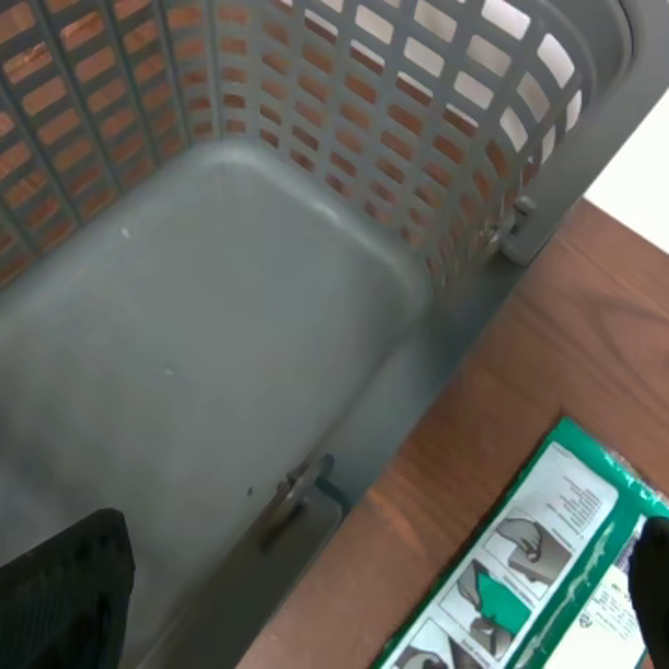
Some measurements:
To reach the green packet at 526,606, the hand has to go right.
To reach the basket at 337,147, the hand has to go left.
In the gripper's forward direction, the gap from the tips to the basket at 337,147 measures 354 millimetres.
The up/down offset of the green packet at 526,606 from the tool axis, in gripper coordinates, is 261 millimetres down.
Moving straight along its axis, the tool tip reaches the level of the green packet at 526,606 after 205 millimetres.
